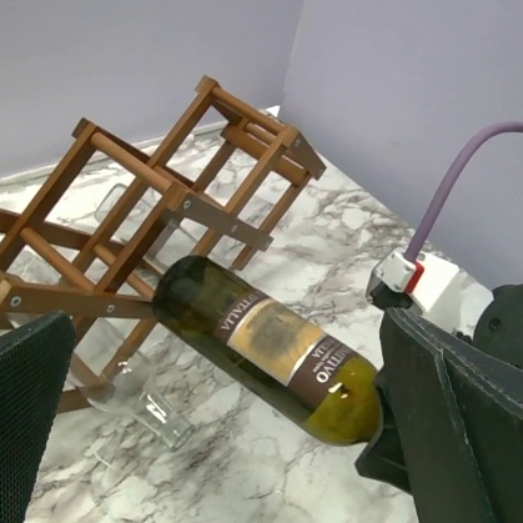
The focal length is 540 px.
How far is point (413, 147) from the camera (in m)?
0.852
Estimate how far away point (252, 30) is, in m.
0.879
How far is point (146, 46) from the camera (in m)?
0.770
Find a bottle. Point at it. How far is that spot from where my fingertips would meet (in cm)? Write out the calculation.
Where the fingertips would meet: at (225, 321), depth ≈ 14.9 cm
Bottle: at (300, 370), depth ≈ 40.4 cm
Ahead = object depth − fingertip depth = 40.4 − 14.9 = 25.5 cm
Right of the fingertips ≈ 4.3 cm
Down from the fingertips ≈ 6.9 cm
Total distance = √(ahead² + right² + down²) = √(25.5² + 4.3² + 6.9²) = 26.8 cm
